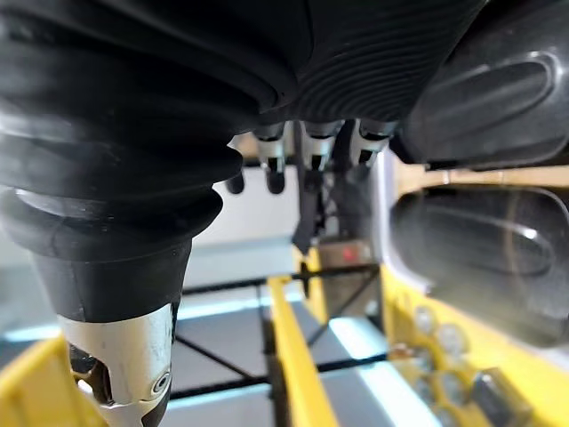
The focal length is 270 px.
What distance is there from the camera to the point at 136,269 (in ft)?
0.20

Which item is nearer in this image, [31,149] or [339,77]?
[31,149]

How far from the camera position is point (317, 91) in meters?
0.08

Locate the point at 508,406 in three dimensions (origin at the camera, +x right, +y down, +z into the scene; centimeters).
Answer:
(48.7, 38.5, 56.5)

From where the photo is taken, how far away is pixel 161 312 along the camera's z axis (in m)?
0.07

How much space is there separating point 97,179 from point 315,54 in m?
0.05

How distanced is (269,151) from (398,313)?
1071mm

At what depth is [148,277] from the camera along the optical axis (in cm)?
6.2

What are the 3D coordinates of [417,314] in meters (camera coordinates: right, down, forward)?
(0.455, 0.294, 0.892)

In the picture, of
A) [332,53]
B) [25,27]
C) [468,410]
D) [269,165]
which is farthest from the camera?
[468,410]

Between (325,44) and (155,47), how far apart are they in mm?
36

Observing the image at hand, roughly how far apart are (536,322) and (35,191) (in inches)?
13.81

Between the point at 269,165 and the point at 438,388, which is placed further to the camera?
the point at 438,388

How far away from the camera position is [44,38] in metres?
0.04

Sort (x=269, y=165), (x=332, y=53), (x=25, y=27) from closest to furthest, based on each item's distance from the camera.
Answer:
(x=25, y=27) < (x=332, y=53) < (x=269, y=165)

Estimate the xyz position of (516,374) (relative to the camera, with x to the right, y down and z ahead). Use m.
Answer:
(0.511, 0.323, 0.578)

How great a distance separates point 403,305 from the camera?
0.99 metres

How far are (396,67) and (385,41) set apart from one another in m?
0.01

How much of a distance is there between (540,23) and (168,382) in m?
0.33

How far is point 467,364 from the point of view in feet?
2.38

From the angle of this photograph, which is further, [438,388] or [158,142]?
[438,388]

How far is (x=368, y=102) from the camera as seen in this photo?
82 mm

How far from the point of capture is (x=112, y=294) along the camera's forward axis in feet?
0.20
